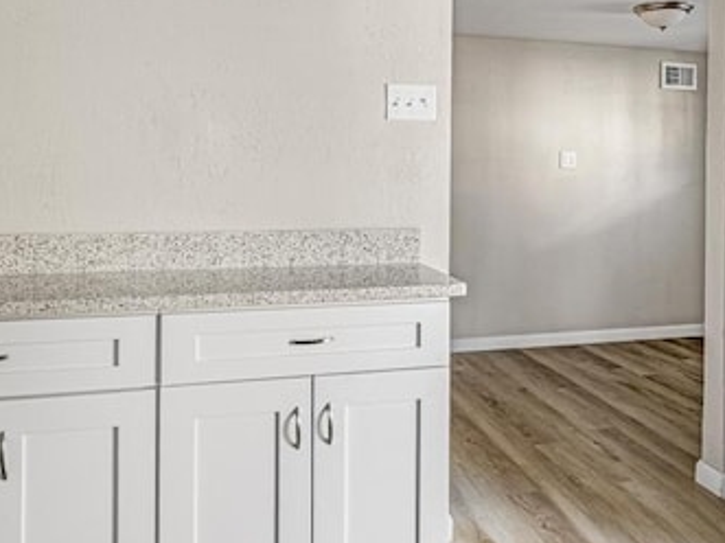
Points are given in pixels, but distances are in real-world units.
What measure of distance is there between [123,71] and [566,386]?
3072 millimetres

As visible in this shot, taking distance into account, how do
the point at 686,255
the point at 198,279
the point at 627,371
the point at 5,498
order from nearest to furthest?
1. the point at 5,498
2. the point at 198,279
3. the point at 627,371
4. the point at 686,255

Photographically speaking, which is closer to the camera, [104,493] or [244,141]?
[104,493]

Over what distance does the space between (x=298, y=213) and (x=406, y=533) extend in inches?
37.9

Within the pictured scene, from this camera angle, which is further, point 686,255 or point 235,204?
point 686,255

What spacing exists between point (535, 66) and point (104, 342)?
3984 mm

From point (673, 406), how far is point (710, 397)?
1.13 metres

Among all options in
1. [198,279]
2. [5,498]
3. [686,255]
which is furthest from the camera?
[686,255]

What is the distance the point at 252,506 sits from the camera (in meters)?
1.85

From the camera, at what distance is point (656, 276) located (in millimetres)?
5314

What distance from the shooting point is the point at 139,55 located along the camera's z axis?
2134mm

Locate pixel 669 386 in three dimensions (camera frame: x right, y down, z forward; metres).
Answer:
(1.83, 0.68, 4.15)

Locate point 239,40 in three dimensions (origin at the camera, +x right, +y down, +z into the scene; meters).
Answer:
(-0.37, -0.70, 2.18)

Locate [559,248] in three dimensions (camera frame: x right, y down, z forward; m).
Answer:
(1.45, -0.17, 5.12)

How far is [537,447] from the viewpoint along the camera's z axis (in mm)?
3250

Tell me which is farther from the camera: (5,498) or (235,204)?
(235,204)

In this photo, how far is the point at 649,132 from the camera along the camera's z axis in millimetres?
5157

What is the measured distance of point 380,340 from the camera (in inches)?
74.1

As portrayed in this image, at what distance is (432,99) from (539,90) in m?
2.94

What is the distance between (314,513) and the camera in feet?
6.14

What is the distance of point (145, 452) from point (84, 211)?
750mm

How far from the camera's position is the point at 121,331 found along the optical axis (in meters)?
1.76

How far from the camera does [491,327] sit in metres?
5.10
